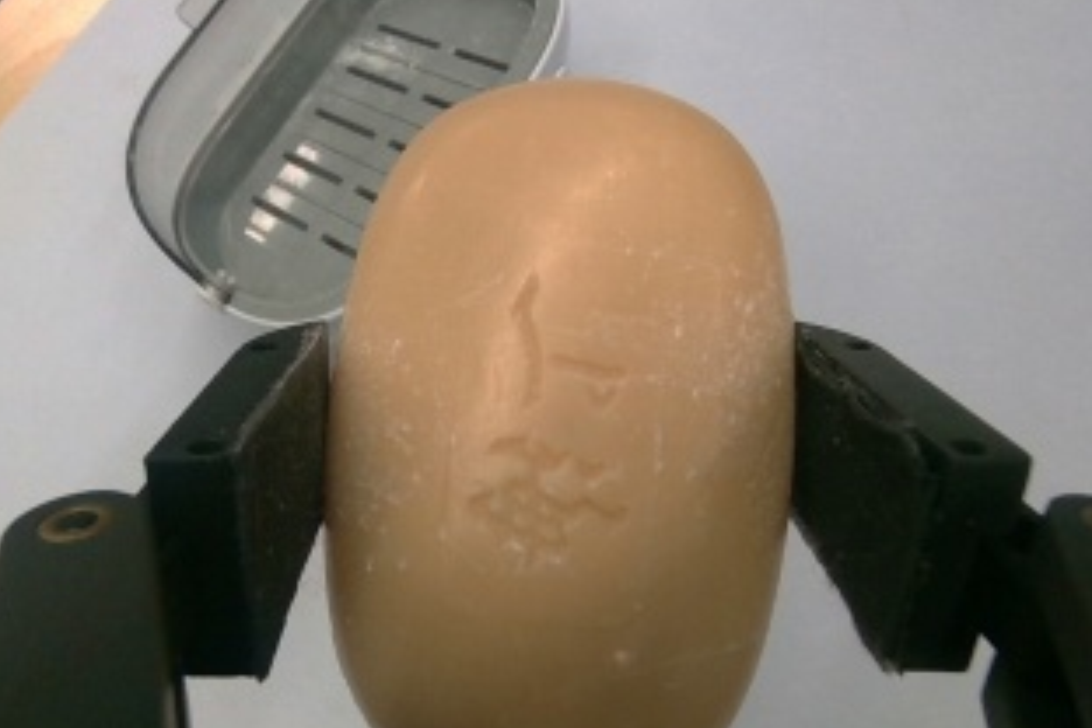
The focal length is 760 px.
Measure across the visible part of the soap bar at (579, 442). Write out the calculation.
Physical span ≈ 5.4 cm
Endpoints: (331, 434), (789, 450)
Apparent span = √((789 − 331)² + (450 − 434)²) = 458 px
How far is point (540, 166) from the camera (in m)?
0.085
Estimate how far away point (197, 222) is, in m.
0.212
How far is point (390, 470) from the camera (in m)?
0.084
